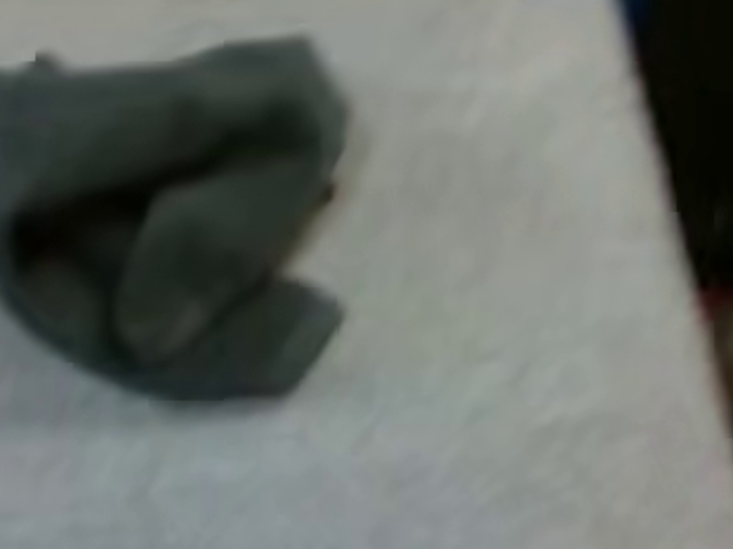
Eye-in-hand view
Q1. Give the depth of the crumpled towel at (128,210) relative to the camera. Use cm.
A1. Looks like 54.6 cm.

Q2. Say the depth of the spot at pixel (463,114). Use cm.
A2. Close to 61.9 cm.

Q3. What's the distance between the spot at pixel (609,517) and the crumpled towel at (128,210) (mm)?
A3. Just about 212 mm.

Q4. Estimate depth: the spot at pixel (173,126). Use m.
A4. It's about 0.540 m away.

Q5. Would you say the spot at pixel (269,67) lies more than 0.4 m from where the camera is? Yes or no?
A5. Yes.

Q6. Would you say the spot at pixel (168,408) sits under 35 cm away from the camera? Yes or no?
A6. No.

